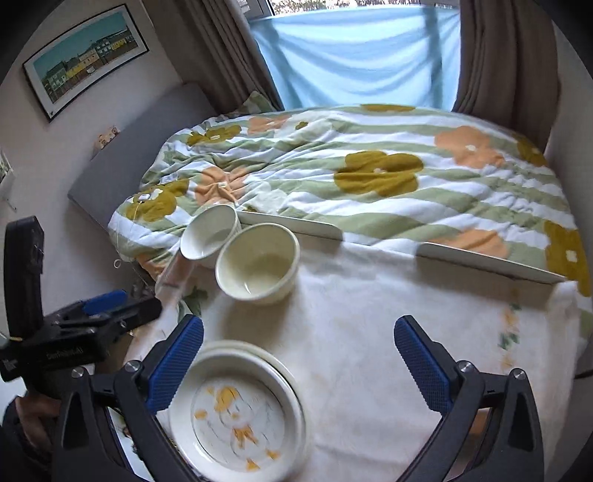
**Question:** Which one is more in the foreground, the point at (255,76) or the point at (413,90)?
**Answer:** The point at (413,90) is in front.

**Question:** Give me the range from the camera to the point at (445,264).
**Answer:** Estimated at 248 millimetres.

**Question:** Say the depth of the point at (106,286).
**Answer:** Close to 885 millimetres.

